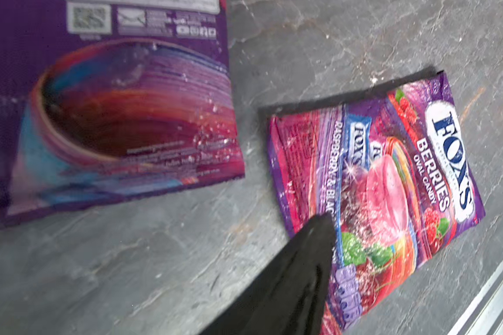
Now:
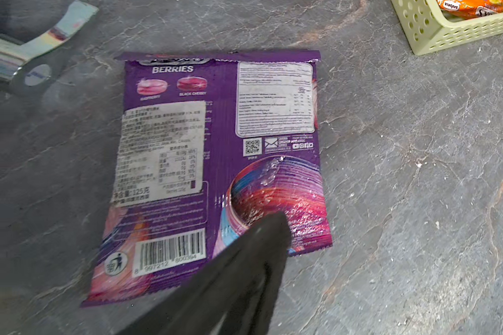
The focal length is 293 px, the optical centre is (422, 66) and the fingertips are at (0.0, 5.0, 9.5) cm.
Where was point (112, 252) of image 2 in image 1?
out of view
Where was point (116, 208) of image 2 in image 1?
out of view
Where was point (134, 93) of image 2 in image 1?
out of view
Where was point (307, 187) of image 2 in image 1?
[203, 95]
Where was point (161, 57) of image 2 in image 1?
out of view
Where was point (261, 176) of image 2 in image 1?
[112, 70]
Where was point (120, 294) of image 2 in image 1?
out of view
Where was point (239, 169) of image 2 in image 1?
[61, 53]
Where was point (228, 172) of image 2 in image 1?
[33, 55]
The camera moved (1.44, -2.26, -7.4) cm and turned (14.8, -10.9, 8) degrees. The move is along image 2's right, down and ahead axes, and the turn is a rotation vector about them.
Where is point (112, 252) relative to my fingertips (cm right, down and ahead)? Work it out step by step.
Match in image 1: out of view, so can't triangulate
Estimated depth ~ 17.7 cm
Right of the camera ~ -18.8 cm
Down from the camera ~ 10.6 cm
From the fingertips = (right, down, depth) - fingertips = (-18.8, 10.6, 17.7) - (0.0, 5.0, 9.5) = (-18.8, 5.6, 8.2) cm
Between the fingers? no
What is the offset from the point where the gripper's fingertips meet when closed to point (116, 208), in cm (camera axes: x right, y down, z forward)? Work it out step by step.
Match in image 1: out of view, so can't triangulate
Estimated depth ~ 18.3 cm
Right of the camera ~ -19.2 cm
Down from the camera ~ 8.3 cm
From the fingertips = (right, down, depth) - fingertips = (-19.2, 8.3, 18.3) - (0.0, 5.0, 9.5) = (-19.2, 3.3, 8.8) cm
Between the fingers? no
